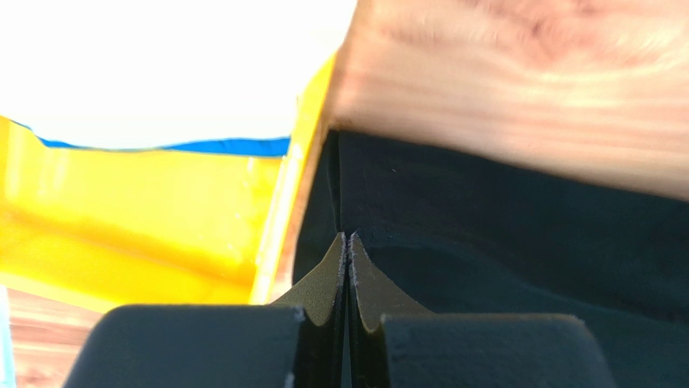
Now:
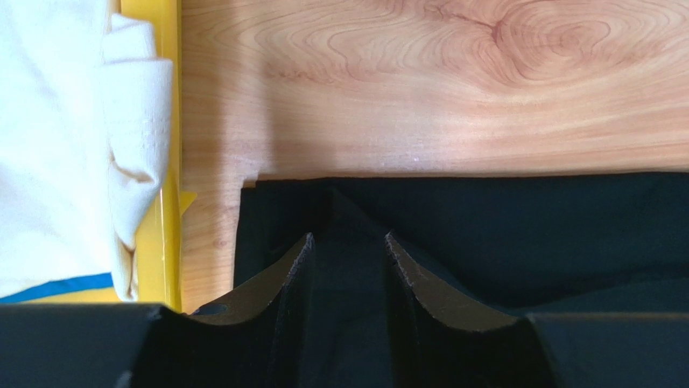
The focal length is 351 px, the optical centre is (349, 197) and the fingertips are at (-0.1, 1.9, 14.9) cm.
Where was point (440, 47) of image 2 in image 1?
[497, 33]
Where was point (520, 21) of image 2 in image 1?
[554, 23]
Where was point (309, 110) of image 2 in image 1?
[404, 60]
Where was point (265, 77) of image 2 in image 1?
[381, 34]
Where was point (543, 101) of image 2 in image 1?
[566, 81]
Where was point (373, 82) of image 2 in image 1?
[449, 49]
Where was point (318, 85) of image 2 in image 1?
[413, 45]
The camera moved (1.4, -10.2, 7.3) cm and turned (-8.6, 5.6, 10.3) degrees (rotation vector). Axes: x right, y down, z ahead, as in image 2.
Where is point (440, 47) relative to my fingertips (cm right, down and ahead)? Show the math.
In image 1: (497, 33)
Lens distortion: small
Without the rotation = (497, 33) rotated by (8.6, -5.6, -10.3) degrees = (432, -53)
Shift in y = -53 - 47 = -100 px
Pixels from centre = -53 - 197 = -250 px
Depth = (focal length * move down - pixels from centre * move ahead) / shift = (351 * (-10.2) - (-250) * 7.3) / (-100) = (-3580.2 - (-1825)) / (-100) = -1755.2 / (-100) = 17.6 cm
Right of the camera = (x - centre x) * depth / focal length = (440 - 349) * 17.6 / 351 = 4.6 cm
Down from the camera = (y - centre y) * depth / focal length = (47 - 197) * 17.6 / 351 = -7.5 cm
From the fingertips = (right, down, depth) - fingertips = (4.6, -7.5, 17.6) - (-0.1, 1.9, 14.9) = (4.7, -9.4, 2.7) cm
Between the fingers? no
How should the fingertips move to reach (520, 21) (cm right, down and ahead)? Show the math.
In image 1: (554, 23)
Lens distortion: small
Without the rotation = (554, 23) rotated by (8.6, -5.6, -10.3) degrees = (488, -71)
Shift in y = -71 - 21 = -92 px
Pixels from centre = -71 - 197 = -268 px
Depth = (focal length * move down - pixels from centre * move ahead) / shift = (351 * (-10.2) - (-268) * 7.3) / (-92) = (-3580.2 - (-1956.4)) / (-92) = -1623.8 / (-92) = 17.6 cm
Right of the camera = (x - centre x) * depth / focal length = (520 - 349) * 17.6 / 351 = 8.6 cm
Down from the camera = (y - centre y) * depth / focal length = (21 - 197) * 17.6 / 351 = -8.8 cm
From the fingertips = (right, down, depth) - fingertips = (8.6, -8.8, 17.6) - (-0.1, 1.9, 14.9) = (8.7, -10.7, 2.7) cm
Between the fingers? no
